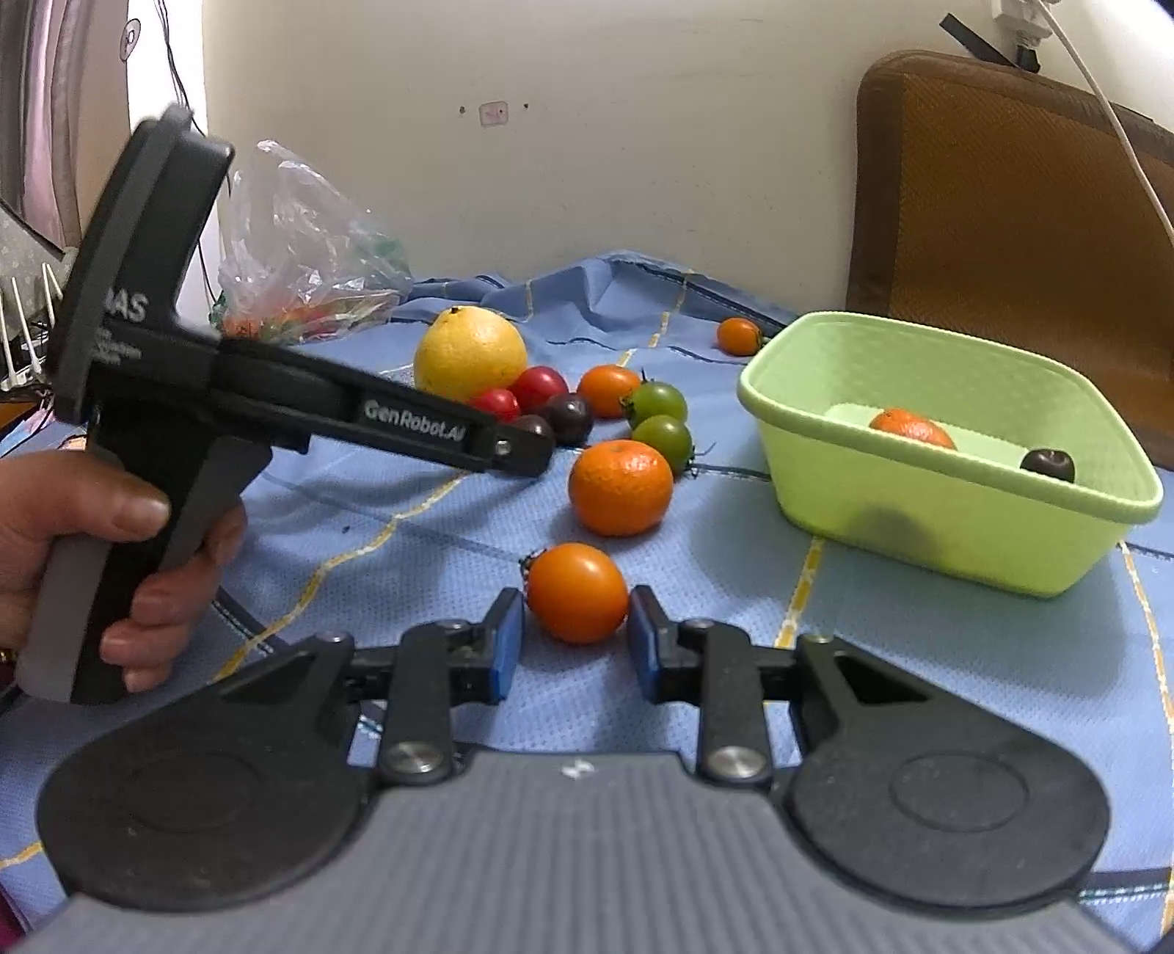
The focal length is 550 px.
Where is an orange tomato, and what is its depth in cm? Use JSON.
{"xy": [578, 591], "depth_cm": 13.4}
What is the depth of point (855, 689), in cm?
7.5
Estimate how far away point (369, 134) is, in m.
0.528
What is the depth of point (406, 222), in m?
0.571
